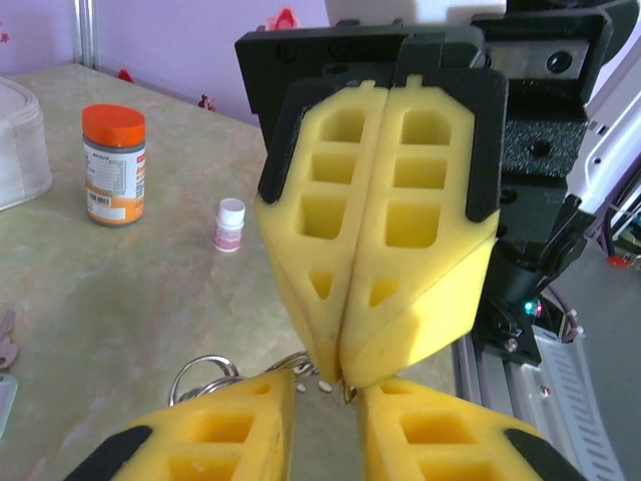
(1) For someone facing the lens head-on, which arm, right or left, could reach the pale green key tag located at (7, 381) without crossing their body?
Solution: right
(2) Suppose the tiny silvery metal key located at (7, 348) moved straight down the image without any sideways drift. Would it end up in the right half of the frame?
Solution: no
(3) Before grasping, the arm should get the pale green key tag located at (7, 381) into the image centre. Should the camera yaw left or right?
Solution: left
